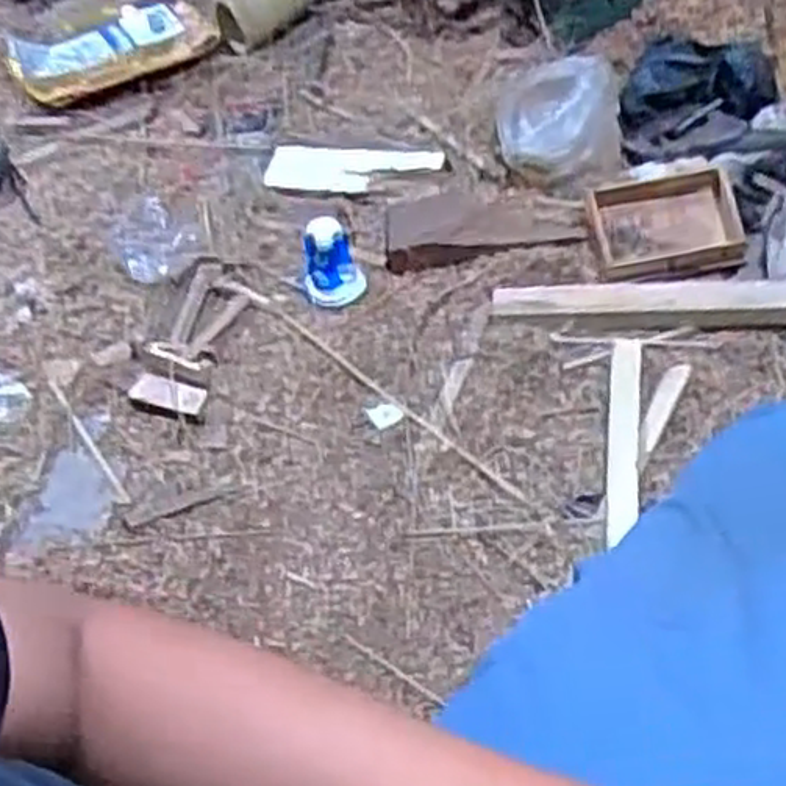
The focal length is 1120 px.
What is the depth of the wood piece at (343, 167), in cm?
139.9
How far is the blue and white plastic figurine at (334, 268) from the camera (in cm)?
125.0
